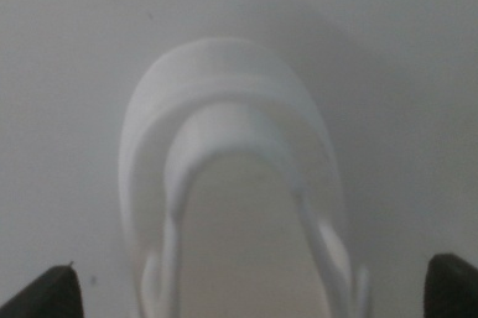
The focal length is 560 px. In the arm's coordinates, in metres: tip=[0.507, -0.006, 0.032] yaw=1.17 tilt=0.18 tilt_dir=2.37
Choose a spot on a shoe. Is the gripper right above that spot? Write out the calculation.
Shoe: at (237, 207)
Going straight down, the gripper lands at: (251, 255)
Gap right in the image ≈ -0.003 m
Gap up in the image ≈ 0.013 m
Image right, in the arm's axes = (cos(yaw), sin(yaw)) = (cos(1.17), sin(1.17)) = (0.390, 0.921)
Image up, in the arm's axes = (-sin(yaw), cos(yaw)) = (-0.921, 0.390)
Move = gap right × image right + gap up × image up = -0.003 × (0.390, 0.921) + 0.013 × (-0.921, 0.390) = (-0.013, 0.002) m
Goal = tip + move = (0.507, -0.006) + (-0.013, 0.002) = (0.494, -0.004) m
Length of the move = √((-0.013)² + 0.002²) = 0.013 m
Lined up (within 0.02 m)? 0.013 < 0.02, so yes
